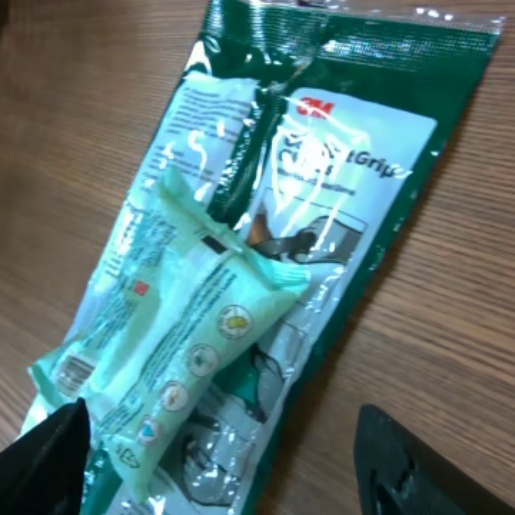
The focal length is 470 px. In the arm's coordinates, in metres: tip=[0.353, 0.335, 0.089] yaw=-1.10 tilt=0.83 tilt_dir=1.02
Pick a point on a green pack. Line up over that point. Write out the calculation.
Green pack: at (322, 95)
Going straight down, the gripper lands at: (350, 404)
Error right in the picture ≈ 0.001 m
Error up in the picture ≈ 0.125 m
Picture right, in the arm's axes = (cos(yaw), sin(yaw)) = (cos(-1.10), sin(-1.10)) = (0.454, -0.891)
Picture up, in the arm's axes = (-sin(yaw), cos(yaw)) = (0.891, 0.454)
Move = error right × picture right + error up × picture up = 0.001 × (0.454, -0.891) + 0.125 × (0.891, 0.454) = (0.112, 0.056) m
Target = tip + move = (0.353, 0.335) + (0.112, 0.056) = (0.465, 0.391) m
Distance to move = √(0.112² + 0.056²) = 0.125 m
Lined up already (within 0.02 m)? 0.125 ≥ 0.02, so no
